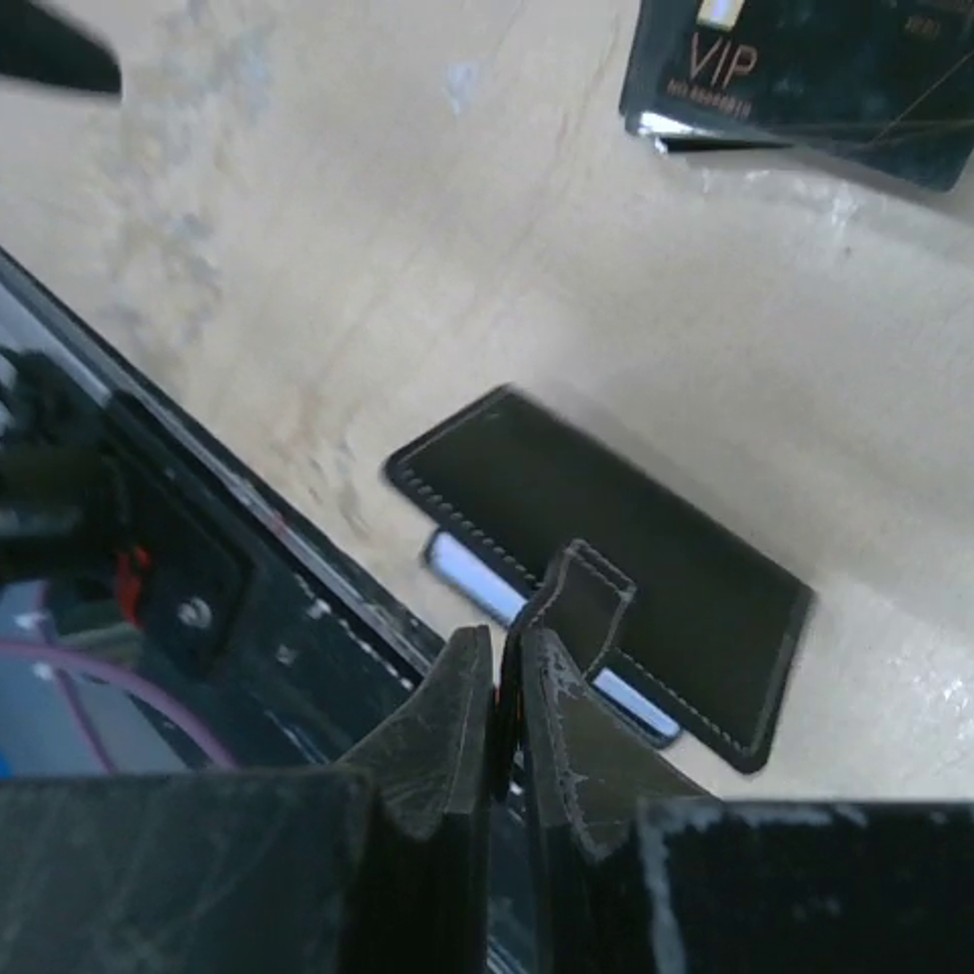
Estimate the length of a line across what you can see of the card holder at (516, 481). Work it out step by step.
True size ~ 11.5 cm
Edges: (438, 424), (784, 686)
Apparent size = sqrt((784 - 438)**2 + (686 - 424)**2) = 434 px
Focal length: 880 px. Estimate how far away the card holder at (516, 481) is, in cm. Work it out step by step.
Distance = focal length * true size / apparent size = 880 * 11.5 / 434 = 23.3 cm
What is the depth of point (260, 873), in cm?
3.1
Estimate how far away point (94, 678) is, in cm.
46.2
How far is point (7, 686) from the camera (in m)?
0.516
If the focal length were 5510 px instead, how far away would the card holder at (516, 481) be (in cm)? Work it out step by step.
Distance = focal length * true size / apparent size = 5510 * 11.5 / 434 = 146.0 cm
